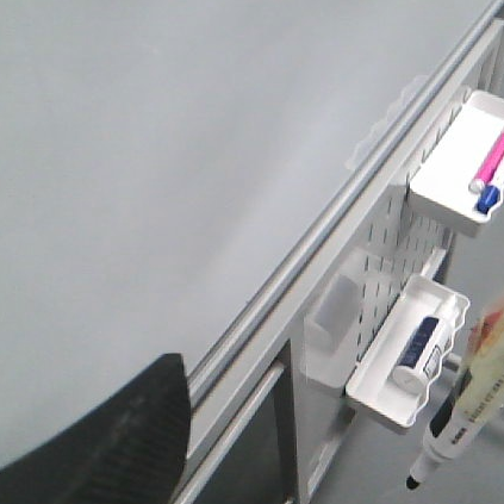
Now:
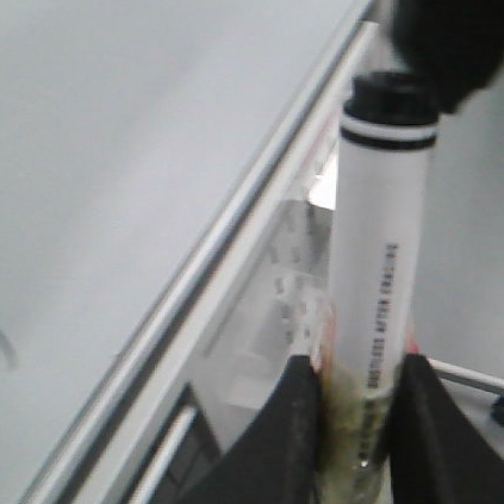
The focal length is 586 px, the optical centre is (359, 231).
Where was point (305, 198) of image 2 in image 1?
[407, 183]
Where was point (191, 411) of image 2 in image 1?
[280, 365]
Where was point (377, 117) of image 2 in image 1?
moved
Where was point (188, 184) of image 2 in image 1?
[333, 154]
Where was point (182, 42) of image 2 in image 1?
[360, 21]
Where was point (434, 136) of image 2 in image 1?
moved
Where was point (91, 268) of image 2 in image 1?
[251, 219]
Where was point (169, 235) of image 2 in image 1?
[309, 199]
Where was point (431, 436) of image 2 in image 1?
on the gripper
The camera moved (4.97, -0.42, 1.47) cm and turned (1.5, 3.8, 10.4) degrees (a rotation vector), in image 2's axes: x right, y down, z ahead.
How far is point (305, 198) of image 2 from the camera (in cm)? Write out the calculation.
In image 1: (407, 183)
Lens distortion: small
Without the rotation = (407, 183) rotated by (-1.5, -3.8, -10.4) degrees = (360, 194)
Parallax in x = 360 − 305 = 55 px
Pixels from centre = 360 − 359 = 1 px
Depth = (focal length × move right − pixels from centre × move ahead) / parallax = (586 × 4.97 − 1 × 1.47) / 55 = (2912.42 − 1.47) / 55 = 2910.95 / 55 = 52.9 cm
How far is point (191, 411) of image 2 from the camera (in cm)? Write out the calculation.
In image 1: (280, 365)
Lens distortion: small
Without the rotation = (280, 365) rotated by (-1.5, -3.8, -10.4) degrees = (267, 398)
Parallax in x = 267 − 191 = 76 px
Pixels from centre = 267 − 359 = -92 px
Depth = (focal length × move right − pixels from centre × move ahead) / parallax = (586 × 4.97 − (-92) × 1.47) / 76 = (2912.42 − (-135.24)) / 76 = 3047.66 / 76 = 40.1 cm
